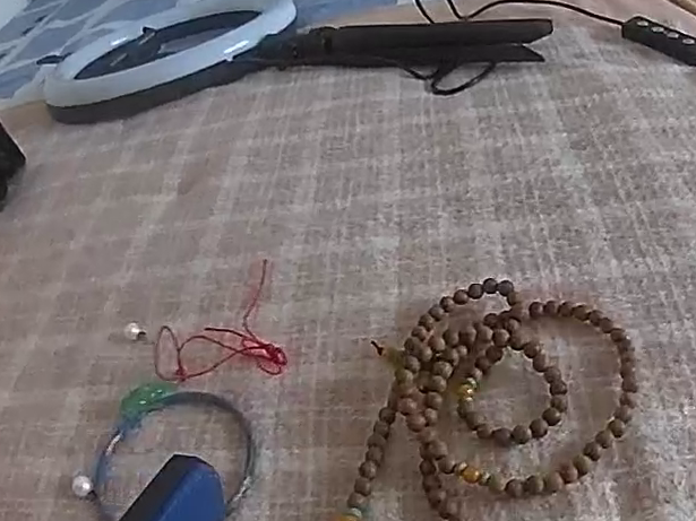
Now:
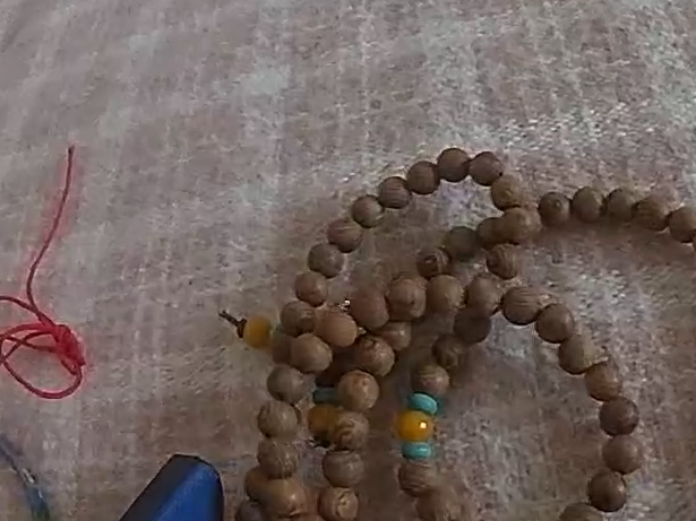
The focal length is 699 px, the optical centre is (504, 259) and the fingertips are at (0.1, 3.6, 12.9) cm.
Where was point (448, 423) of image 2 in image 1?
[480, 393]
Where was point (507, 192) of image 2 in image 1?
[514, 298]
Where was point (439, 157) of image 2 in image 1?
[483, 282]
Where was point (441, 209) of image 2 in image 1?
[483, 305]
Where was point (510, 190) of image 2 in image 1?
[516, 297]
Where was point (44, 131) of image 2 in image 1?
[237, 249]
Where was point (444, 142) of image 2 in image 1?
[485, 277]
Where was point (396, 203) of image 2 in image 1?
[461, 301]
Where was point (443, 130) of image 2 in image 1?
[484, 273]
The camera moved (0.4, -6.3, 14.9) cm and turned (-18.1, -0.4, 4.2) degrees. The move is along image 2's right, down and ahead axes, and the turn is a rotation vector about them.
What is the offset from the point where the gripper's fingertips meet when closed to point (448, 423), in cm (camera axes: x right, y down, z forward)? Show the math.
Match in image 1: (480, 393)
Lens distortion: small
With the camera's turn undone = (480, 393) rotated by (18.1, 0.4, -4.2) degrees = (487, 172)
Shift in y = 172 - 423 = -251 px
Pixels from centre = 172 - 259 = -87 px
Depth = (focal length * move down - pixels from centre * move ahead) / shift = (699 * (-6.3) - (-87) * 14.9) / (-251) = (-4403.7 - (-1296.3)) / (-251) = -3107.4 / (-251) = 12.4 cm
Right of the camera = (x - centre x) * depth / focal length = (448 - 504) * 12.4 / 699 = -1.0 cm
Down from the camera = (y - centre y) * depth / focal length = (423 - 259) * 12.4 / 699 = 2.9 cm
From the fingertips = (right, down, depth) - fingertips = (-1.0, 2.9, 12.4) - (0.1, 3.6, 12.9) = (-1.1, -0.7, -0.5) cm
Would the fingertips close on that exact spot? yes
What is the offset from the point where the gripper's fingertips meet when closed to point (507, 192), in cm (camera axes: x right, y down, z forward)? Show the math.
Match in image 1: (514, 298)
Lens distortion: small
With the camera's turn undone = (514, 298) rotated by (18.1, 0.4, -4.2) degrees = (514, 72)
Shift in y = 72 - 192 = -120 px
Pixels from centre = 72 - 259 = -187 px
Depth = (focal length * move down - pixels from centre * move ahead) / shift = (699 * (-6.3) - (-187) * 14.9) / (-120) = (-4403.7 - (-2786.3)) / (-120) = -1617.4 / (-120) = 13.5 cm
Right of the camera = (x - centre x) * depth / focal length = (507 - 504) * 13.5 / 699 = 0.1 cm
Down from the camera = (y - centre y) * depth / focal length = (192 - 259) * 13.5 / 699 = -1.3 cm
From the fingertips = (right, down, depth) - fingertips = (0.1, -1.3, 13.5) - (0.1, 3.6, 12.9) = (0.0, -4.9, 0.6) cm
Would the fingertips close on that exact spot? no
